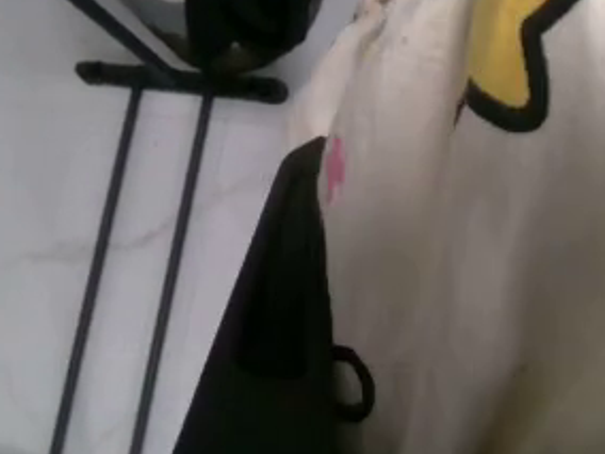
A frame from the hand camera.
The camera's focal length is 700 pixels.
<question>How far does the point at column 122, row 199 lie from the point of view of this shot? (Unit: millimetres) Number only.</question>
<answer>1196</answer>
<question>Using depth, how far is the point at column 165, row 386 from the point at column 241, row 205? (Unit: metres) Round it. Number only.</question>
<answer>0.31</answer>
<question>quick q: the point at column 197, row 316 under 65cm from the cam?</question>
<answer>no</answer>
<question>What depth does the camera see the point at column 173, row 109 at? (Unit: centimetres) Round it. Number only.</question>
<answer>121</answer>
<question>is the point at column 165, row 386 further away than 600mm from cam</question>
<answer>yes</answer>
